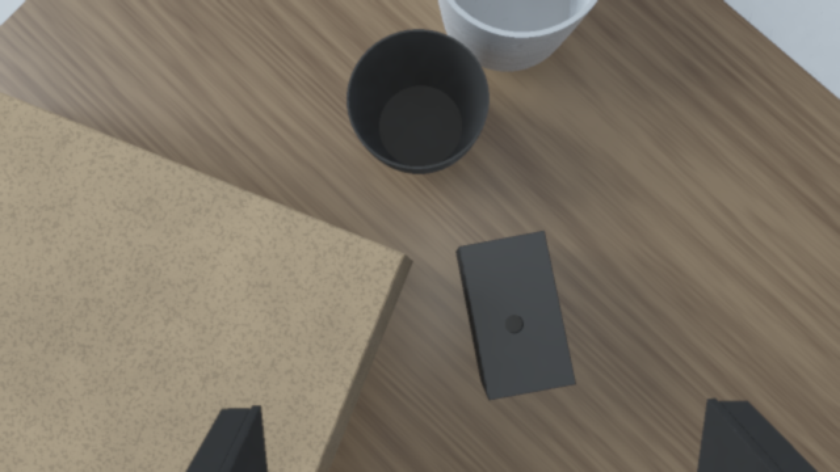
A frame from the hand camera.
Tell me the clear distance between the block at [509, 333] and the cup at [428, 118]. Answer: Around 0.039 meters.
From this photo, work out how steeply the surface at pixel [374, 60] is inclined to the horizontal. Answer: Around 85 degrees.
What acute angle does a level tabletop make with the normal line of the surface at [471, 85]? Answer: Around 10 degrees.
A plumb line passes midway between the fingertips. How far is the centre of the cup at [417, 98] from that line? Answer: Around 0.117 meters.
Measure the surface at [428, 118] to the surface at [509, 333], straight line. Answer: Around 0.131 meters.
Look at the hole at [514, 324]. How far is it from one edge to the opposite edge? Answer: Around 0.009 meters.
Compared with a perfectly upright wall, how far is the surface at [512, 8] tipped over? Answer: Around 90 degrees.
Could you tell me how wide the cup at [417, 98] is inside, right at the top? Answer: Around 0.066 meters.
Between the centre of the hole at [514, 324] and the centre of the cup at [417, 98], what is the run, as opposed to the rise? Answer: Around 0.116 meters.
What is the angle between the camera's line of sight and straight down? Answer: Around 5 degrees.
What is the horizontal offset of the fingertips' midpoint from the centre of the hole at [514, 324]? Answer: Around 0.030 meters.
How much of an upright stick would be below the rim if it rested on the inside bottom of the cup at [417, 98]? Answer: Around 0.051 meters.
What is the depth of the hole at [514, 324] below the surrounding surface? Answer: Around 0.005 meters.
